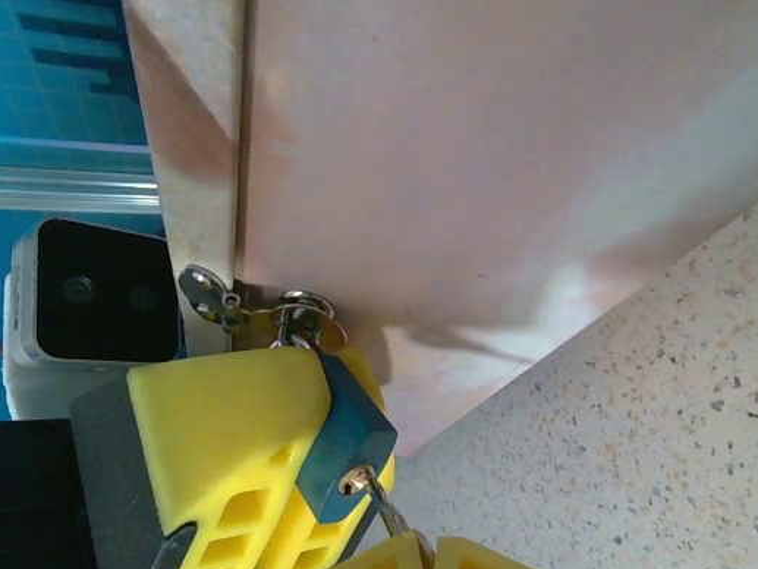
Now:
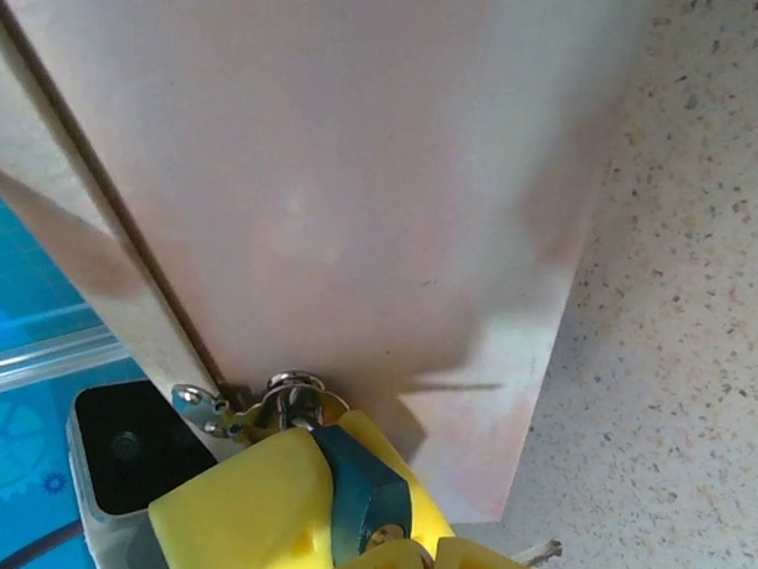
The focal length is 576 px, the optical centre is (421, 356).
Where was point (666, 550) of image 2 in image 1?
[560, 500]
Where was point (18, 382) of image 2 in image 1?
out of view
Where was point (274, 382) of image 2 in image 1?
moved
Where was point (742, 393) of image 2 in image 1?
[672, 360]
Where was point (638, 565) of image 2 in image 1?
[530, 511]
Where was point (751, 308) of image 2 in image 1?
[704, 281]
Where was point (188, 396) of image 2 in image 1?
moved
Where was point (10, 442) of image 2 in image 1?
out of view
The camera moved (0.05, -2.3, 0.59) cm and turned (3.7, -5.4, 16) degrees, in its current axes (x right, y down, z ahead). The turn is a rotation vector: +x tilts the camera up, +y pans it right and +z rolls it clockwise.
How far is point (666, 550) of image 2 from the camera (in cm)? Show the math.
Same point in image 1: (560, 500)
Lens distortion: small
Without the rotation = (560, 500) rotated by (-3.7, 5.4, -16) degrees = (663, 491)
Shift in y = 491 - 550 = -59 px
Pixels from centre = 491 - 356 = 135 px
Depth = (focal length · move down - pixels from centre · move ahead) / shift = (576 · (-2.3) - 135 · 0.59) / (-59) = (-1324.8 - 79.65) / (-59) = -1404.45 / (-59) = 23.8 cm
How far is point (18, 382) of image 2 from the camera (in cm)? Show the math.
Same point in image 1: out of view, so can't triangulate
Depth by eye ≈ 79.9 cm
